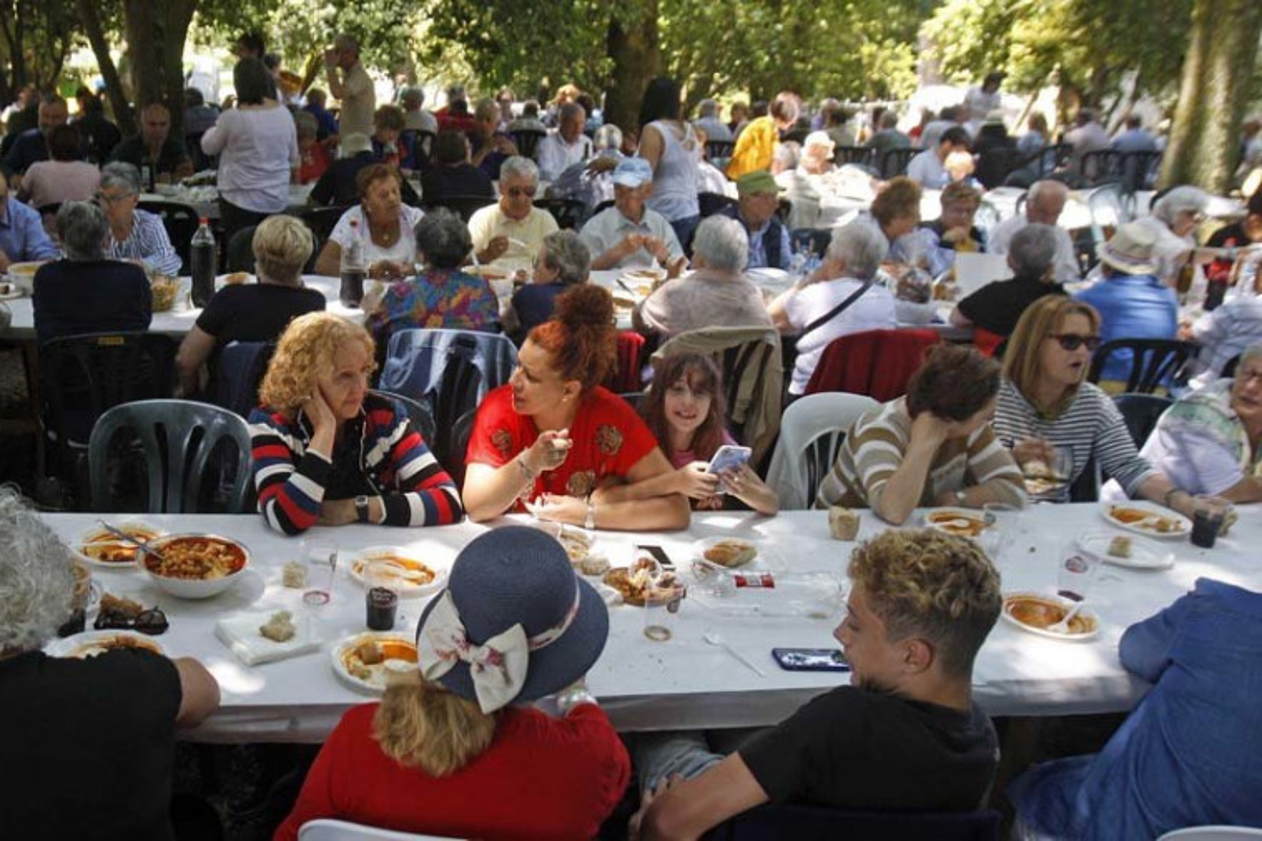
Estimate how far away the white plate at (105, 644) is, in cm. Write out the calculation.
Endpoints: (45, 648), (160, 643)
Real span ≈ 24.8 cm
Apparent span = sqrt((160 - 45)^2 + (648 - 643)^2) = 115 px
Focal length ≈ 1230 px
Distance from the camera = focal length * real span / apparent span = 1230 * 24.8 / 115 = 265.3 cm
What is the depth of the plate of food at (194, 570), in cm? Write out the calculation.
Endpoints: (139, 562), (249, 562)
Real span ≈ 27.0 cm
Apparent span = 249 - 139 = 110 px
Distance from the camera = focal length * real span / apparent span = 1230 * 27.0 / 110 = 301.9 cm
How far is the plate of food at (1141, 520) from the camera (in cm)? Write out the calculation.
Endpoints: (1102, 509), (1191, 530)
Real span ≈ 28.5 cm
Apparent span = sqrt((1191 - 1102)^2 + (530 - 509)^2) = 91 px
Distance from the camera = focal length * real span / apparent span = 1230 * 28.5 / 91 = 385.2 cm
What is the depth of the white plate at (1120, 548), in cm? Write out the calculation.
Endpoints: (1077, 540), (1174, 562)
Real span ≈ 29.0 cm
Apparent span = sqrt((1174 - 1077)^2 + (562 - 540)^2) = 99 px
Distance from the camera = focal length * real span / apparent span = 1230 * 29.0 / 99 = 360.3 cm
